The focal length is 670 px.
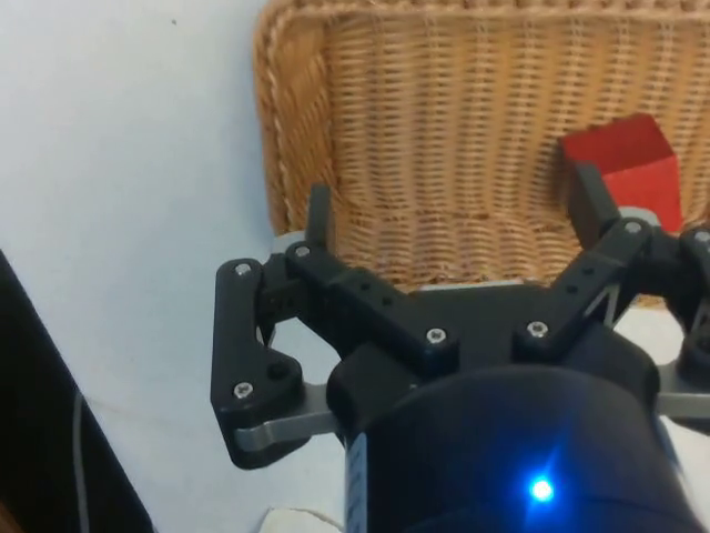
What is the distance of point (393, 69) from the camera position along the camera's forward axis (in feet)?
1.240

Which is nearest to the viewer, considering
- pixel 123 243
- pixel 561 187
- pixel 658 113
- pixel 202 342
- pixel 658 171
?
pixel 658 171

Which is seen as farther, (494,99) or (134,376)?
(134,376)

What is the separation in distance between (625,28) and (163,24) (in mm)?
253

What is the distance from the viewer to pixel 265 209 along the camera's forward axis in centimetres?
46.1

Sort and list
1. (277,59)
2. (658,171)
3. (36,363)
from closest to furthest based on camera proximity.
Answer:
(277,59), (658,171), (36,363)

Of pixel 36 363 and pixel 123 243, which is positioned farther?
pixel 36 363

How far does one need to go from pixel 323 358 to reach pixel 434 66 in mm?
264

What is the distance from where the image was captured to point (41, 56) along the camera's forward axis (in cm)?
40.1

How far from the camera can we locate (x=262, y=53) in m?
0.320

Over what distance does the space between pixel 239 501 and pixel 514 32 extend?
0.531 meters

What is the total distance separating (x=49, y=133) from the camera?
434 mm

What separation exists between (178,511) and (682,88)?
608 mm

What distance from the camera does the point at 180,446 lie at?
25.21 inches

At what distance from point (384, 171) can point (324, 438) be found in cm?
29.7

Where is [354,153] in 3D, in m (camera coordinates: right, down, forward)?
(-0.002, -0.076, 0.412)

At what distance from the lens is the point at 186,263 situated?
49.6 centimetres

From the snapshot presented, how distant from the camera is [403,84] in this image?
0.381 m

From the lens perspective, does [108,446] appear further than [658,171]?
Yes

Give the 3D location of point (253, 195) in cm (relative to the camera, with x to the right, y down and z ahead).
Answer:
(-7.0, -5.6, 45.5)

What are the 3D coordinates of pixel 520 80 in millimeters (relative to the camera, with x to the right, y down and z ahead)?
(91, -111, 379)

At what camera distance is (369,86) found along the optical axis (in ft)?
1.258

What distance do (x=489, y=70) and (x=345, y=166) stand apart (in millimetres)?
102
